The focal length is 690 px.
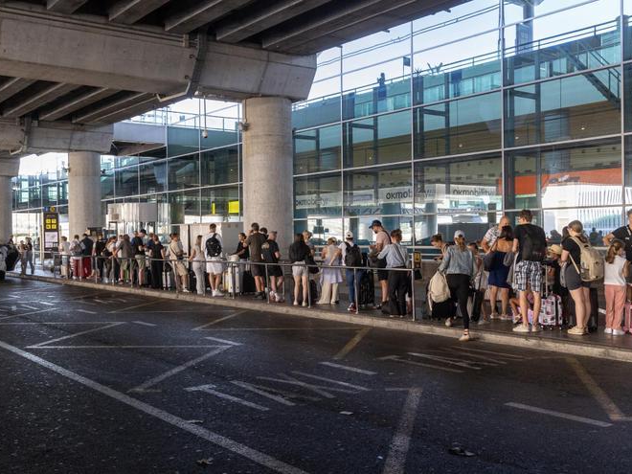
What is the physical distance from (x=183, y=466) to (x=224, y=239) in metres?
14.4

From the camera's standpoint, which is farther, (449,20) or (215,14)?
(449,20)

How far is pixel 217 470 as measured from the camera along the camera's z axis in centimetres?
486

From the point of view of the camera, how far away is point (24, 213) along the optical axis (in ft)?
176

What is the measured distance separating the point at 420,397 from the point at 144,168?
31811mm

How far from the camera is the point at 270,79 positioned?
61.6 ft

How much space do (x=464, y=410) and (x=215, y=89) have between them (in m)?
13.6

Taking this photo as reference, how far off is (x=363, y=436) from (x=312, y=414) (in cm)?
81

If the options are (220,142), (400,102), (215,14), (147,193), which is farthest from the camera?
(147,193)

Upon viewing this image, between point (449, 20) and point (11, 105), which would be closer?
point (449, 20)

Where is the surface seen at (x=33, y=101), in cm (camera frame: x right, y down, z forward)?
(-1012, -484, 2423)

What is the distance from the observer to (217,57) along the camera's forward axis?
58.4 feet

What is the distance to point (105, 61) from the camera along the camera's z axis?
1613 cm

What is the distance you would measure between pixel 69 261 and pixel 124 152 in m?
11.7

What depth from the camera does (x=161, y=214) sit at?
34.6 meters

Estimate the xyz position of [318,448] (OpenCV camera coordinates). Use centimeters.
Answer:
(2, 164, 536)

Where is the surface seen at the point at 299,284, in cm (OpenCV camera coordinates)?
(-37, 105, 1515)

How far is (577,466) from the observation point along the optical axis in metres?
5.02

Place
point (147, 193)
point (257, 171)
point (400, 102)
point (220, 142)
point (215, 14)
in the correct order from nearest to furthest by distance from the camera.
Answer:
point (215, 14), point (257, 171), point (400, 102), point (220, 142), point (147, 193)

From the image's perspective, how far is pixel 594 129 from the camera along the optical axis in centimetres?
1788

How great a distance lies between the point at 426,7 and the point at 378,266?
6416 millimetres

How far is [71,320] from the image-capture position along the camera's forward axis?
13556 millimetres

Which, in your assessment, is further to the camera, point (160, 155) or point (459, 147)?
point (160, 155)
